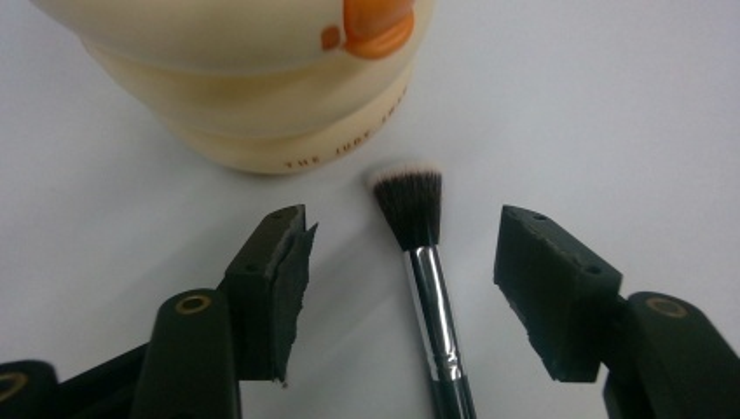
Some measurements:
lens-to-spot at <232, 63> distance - 71 mm
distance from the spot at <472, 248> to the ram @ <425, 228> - ram not found
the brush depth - 137 mm
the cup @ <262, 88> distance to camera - 85 mm
